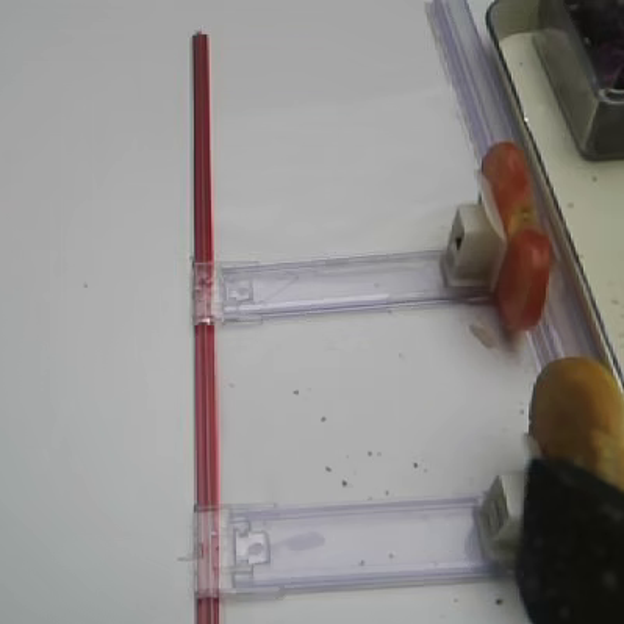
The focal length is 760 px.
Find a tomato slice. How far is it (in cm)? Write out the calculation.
Position in the image: (524, 274)
Edge pixels: (513, 332), (531, 229)
Span in pixels = √((531 - 513)² + (332 - 229)²) = 105 px
Actual span ≈ 4.8 cm
Distance from the camera = focal length · actual span / span in pixels = 760 · 4.8 / 105 = 34.7 cm
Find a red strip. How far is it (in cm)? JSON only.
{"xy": [208, 457], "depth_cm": 35.8}
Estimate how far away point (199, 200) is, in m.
0.447
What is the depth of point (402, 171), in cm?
44.5
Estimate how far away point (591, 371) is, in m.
0.269
